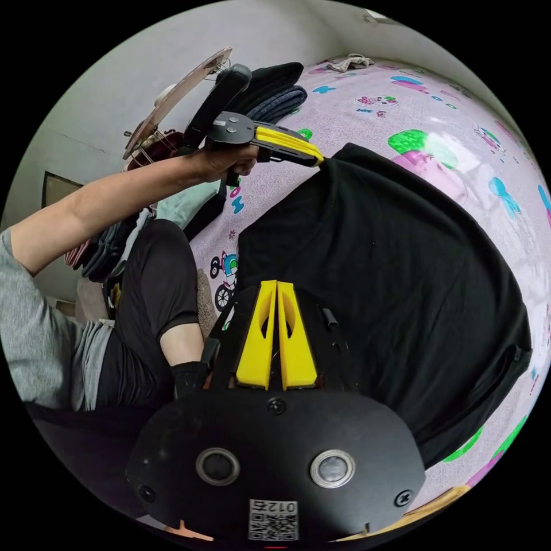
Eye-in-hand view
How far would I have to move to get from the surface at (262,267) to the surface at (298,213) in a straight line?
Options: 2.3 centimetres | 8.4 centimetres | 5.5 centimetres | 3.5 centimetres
8.4 centimetres
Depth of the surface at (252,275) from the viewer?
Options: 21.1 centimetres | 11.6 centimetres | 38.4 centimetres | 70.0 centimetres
21.1 centimetres
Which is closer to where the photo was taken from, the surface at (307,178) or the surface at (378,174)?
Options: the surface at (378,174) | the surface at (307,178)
the surface at (378,174)
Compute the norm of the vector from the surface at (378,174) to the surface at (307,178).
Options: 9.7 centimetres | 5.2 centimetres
9.7 centimetres
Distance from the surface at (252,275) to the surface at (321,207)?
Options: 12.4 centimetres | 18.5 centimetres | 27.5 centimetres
12.4 centimetres
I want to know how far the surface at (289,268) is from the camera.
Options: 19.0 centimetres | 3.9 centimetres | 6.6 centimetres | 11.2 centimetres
19.0 centimetres
